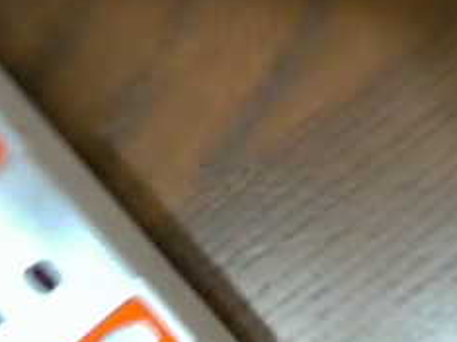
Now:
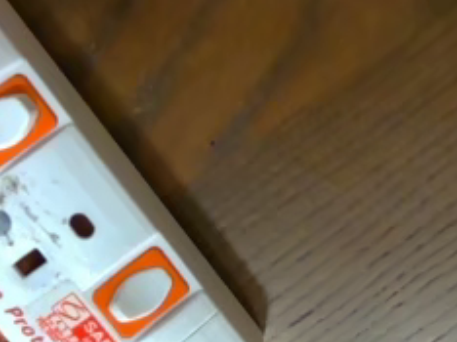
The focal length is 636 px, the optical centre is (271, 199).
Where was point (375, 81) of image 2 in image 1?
[401, 80]
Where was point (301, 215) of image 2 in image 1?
[314, 245]
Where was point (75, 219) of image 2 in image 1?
[36, 268]
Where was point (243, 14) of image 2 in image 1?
[233, 4]
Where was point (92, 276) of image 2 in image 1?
[61, 335]
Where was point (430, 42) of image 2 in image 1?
out of view
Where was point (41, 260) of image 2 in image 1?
out of view
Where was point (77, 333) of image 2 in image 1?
out of view
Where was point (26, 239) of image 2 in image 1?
out of view
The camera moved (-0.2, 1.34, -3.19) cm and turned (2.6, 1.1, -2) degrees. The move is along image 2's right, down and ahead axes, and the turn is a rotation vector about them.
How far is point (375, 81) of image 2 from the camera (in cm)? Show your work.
Same point in image 1: (401, 80)
Lens distortion: small
Without the rotation = (401, 80) rotated by (-2.6, -1.1, 2) degrees = (391, 114)
Shift in y = 114 - 81 = 33 px
Pixels from centre = 114 - 199 = -85 px
Depth = (focal length * move down - pixels from centre * move ahead) / shift = (636 * 1.34 - (-85) * (-3.19)) / 33 = (852.24 - 271.15) / 33 = 581.09 / 33 = 17.6 cm
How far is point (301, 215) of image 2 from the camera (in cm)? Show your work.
Same point in image 1: (314, 245)
Lens distortion: small
Without the rotation = (314, 245) rotated by (-2.6, -1.1, 2) degrees = (300, 275)
Shift in y = 275 - 215 = 60 px
Pixels from centre = 275 - 199 = 76 px
Depth = (focal length * move down - pixels from centre * move ahead) / shift = (636 * 1.34 - 76 * (-3.19)) / 60 = (852.24 - (-242.44)) / 60 = 1094.68 / 60 = 18.2 cm
